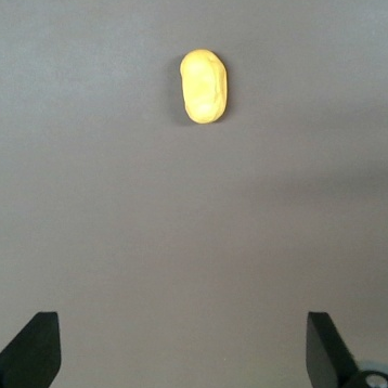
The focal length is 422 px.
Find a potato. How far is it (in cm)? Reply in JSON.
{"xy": [205, 88], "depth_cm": 51.5}
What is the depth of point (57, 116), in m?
0.582
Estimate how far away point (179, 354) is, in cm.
65.8
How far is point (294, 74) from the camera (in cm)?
56.2
